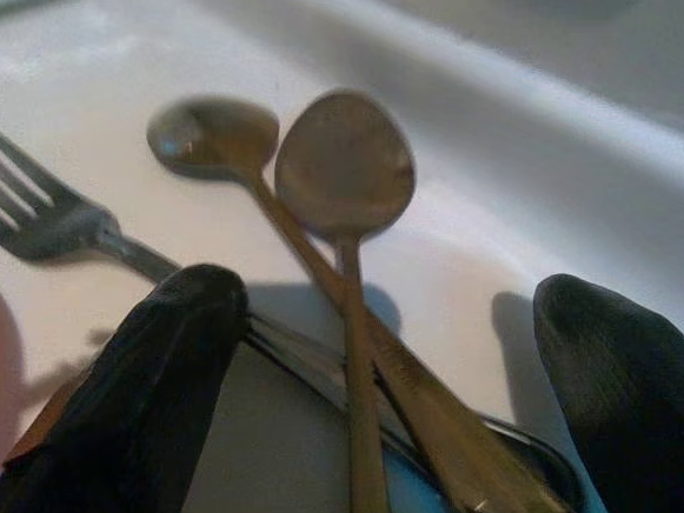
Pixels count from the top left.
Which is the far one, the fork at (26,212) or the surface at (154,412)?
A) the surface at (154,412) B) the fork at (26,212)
B
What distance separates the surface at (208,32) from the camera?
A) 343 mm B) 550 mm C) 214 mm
C
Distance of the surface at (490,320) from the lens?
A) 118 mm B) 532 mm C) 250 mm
A
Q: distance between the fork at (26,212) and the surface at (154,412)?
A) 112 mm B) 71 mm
A
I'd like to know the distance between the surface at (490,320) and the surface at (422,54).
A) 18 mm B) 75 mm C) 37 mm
B
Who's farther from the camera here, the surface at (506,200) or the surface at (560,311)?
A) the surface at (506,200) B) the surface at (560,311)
A
